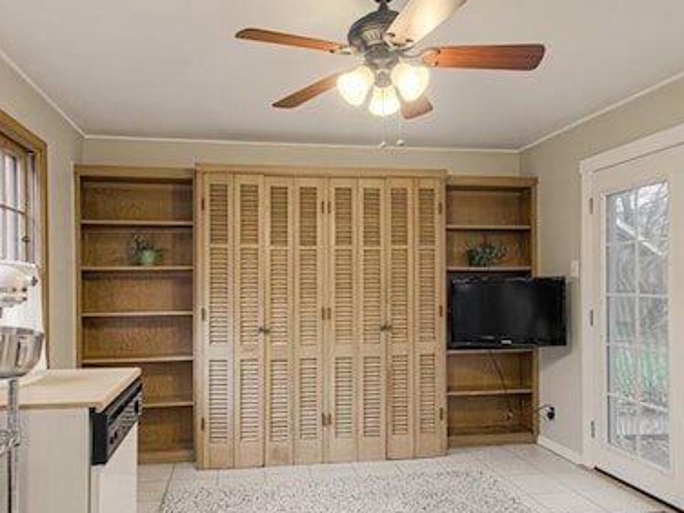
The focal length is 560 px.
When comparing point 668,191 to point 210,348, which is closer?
point 668,191

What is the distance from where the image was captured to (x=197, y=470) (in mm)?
3977

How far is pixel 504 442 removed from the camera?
4630 millimetres

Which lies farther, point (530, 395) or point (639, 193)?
point (530, 395)

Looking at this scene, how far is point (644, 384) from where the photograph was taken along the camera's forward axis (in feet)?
11.4

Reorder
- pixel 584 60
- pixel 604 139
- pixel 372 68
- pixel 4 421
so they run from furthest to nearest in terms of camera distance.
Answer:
pixel 604 139 → pixel 584 60 → pixel 372 68 → pixel 4 421

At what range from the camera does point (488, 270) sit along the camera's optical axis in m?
4.73

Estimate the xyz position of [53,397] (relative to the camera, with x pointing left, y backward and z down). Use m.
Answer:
(0.96, -1.82, 0.47)

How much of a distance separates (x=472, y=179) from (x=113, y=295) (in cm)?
305

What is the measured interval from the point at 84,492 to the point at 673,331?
314 cm

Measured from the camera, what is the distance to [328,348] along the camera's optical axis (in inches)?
165

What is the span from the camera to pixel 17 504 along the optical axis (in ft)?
5.49

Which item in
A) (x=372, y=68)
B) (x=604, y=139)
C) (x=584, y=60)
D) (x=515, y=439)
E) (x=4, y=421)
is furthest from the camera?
(x=515, y=439)

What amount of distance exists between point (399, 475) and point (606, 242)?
2168 millimetres

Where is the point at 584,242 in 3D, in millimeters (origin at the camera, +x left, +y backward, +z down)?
(-1757, -4070, -90)

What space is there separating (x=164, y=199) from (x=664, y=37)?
11.5ft

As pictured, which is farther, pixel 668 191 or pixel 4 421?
pixel 668 191

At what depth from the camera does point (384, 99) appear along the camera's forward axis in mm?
2293

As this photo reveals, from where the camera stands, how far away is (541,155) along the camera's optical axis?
15.3ft

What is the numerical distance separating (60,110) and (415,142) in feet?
8.65

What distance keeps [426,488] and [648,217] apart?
221 centimetres

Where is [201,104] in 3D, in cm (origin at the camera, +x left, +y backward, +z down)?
(91, -365, -97)

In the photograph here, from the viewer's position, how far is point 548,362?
4.53 meters
